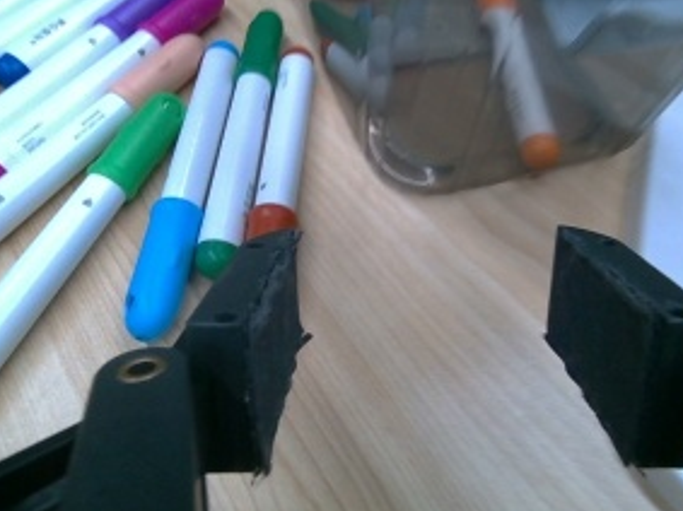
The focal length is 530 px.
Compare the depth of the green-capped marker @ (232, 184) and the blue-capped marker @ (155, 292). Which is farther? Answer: green-capped marker
